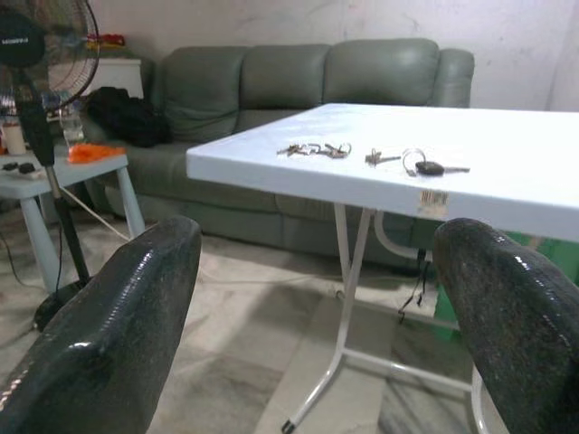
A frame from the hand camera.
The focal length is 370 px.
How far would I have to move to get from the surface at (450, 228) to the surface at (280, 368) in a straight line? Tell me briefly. Close to 110.3 cm.
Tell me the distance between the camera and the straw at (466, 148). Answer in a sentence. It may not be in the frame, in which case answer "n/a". n/a
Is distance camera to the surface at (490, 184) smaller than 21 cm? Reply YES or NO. NO.
